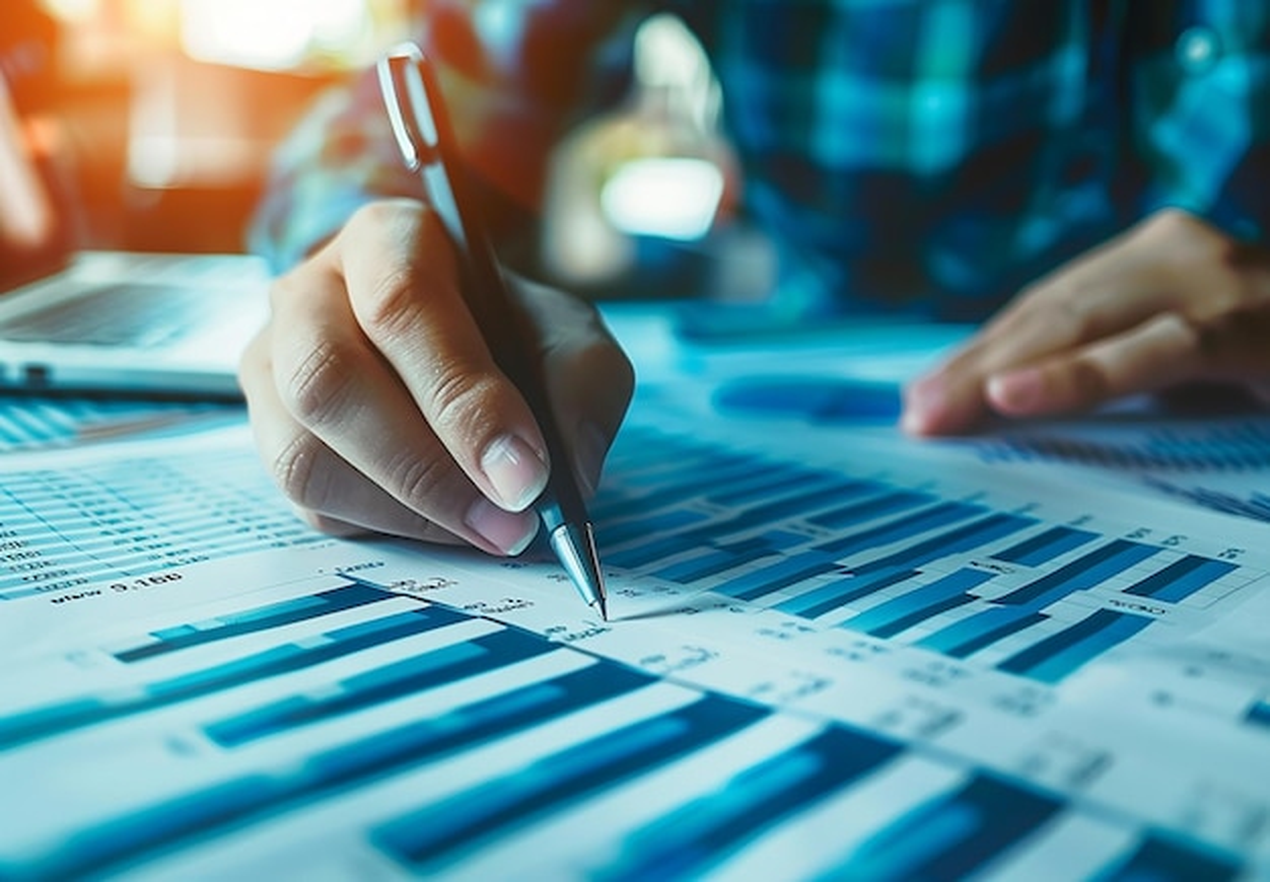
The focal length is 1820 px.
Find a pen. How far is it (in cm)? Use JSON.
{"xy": [487, 299], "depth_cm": 37.7}
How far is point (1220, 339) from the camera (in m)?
0.49
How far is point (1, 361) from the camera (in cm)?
46.6
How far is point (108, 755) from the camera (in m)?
0.27
